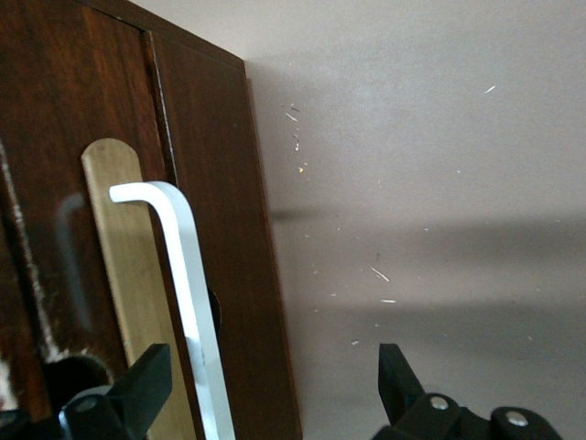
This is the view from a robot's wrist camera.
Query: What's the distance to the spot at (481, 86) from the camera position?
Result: ~9.0 in
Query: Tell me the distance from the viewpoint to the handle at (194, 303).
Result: ~6.0 in
